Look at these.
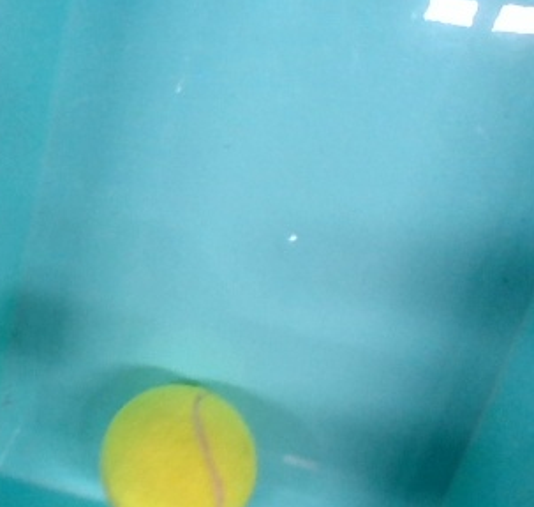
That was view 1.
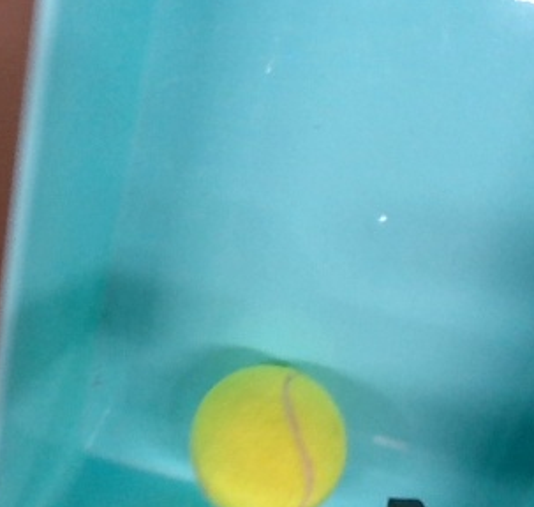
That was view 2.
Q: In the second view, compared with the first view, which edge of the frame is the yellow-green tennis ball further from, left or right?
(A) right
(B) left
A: B
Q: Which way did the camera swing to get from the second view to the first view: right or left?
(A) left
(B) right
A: B
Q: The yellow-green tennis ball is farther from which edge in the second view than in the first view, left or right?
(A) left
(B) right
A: A
